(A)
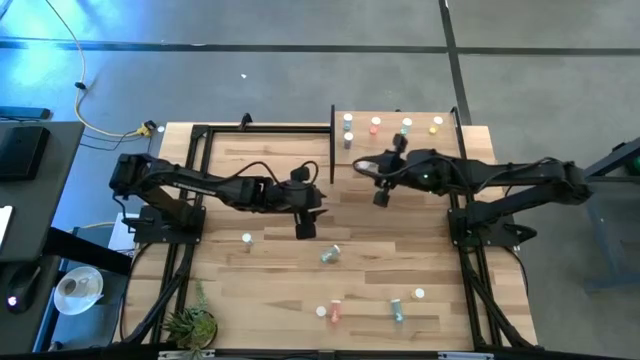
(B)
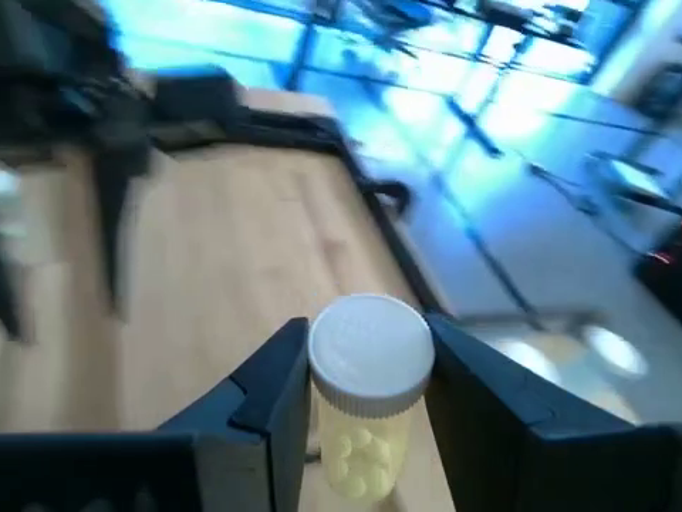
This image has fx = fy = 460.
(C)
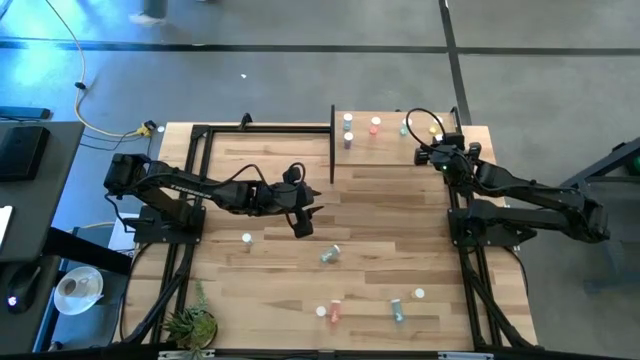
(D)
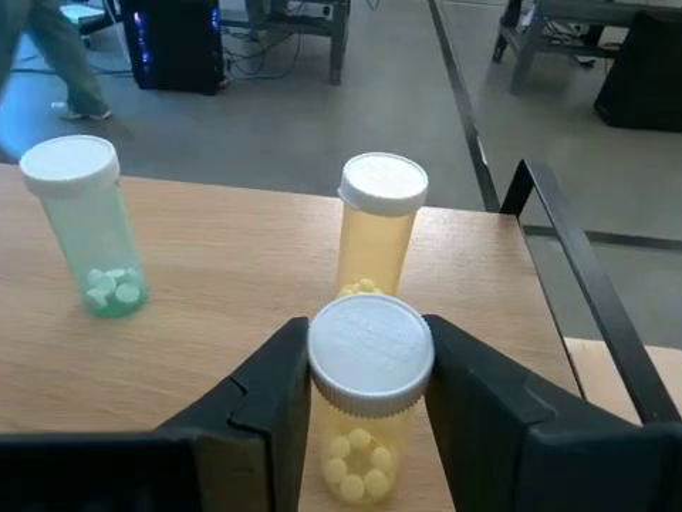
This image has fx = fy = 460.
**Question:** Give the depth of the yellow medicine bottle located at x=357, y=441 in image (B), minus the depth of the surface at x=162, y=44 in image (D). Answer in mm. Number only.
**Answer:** -2335

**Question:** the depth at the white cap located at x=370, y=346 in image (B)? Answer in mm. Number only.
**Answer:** 93

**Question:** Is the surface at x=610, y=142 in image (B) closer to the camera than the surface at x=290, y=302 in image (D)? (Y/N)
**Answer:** N

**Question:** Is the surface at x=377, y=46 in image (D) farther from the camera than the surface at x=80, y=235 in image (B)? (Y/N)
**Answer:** Y

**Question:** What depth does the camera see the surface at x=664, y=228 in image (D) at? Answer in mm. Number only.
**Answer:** 2027

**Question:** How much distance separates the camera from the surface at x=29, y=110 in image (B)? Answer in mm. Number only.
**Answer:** 182

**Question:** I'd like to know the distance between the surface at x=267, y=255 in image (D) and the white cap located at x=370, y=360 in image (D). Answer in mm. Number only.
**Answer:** 117

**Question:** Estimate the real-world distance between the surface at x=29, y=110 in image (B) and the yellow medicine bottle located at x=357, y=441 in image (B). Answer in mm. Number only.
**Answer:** 184

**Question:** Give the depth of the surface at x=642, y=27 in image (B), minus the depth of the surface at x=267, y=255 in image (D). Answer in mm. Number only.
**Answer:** 3900

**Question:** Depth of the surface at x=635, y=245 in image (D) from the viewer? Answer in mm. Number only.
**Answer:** 1920

